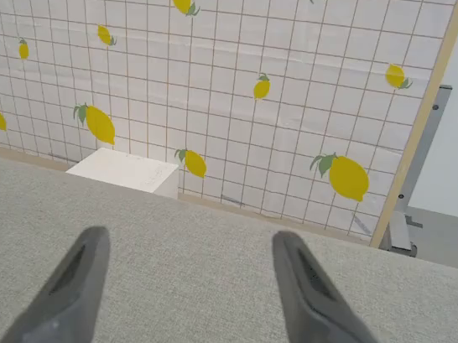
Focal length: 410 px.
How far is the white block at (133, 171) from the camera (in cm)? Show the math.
Physical span ≈ 24.0 cm
Edges: (83, 160), (177, 182)
Span in the image = √((177 - 83)² + (182 - 160)²) = 97 px
Depth = focal length × physical span / span in the image = 410 × 24.0 / 97 = 101.4 cm
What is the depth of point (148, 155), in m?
1.025
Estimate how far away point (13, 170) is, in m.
0.486
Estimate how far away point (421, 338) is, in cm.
29.2
